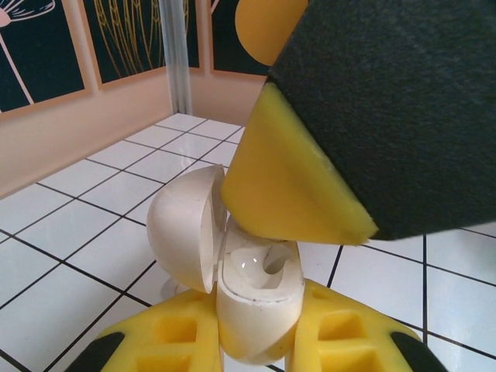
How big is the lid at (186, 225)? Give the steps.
Physical span: about 2.8 cm
Opposite edges: (186, 173), (186, 285)
Apparent span = 285 - 173 = 112 px
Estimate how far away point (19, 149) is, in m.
0.524
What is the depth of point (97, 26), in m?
0.597
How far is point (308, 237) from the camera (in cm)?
6.5
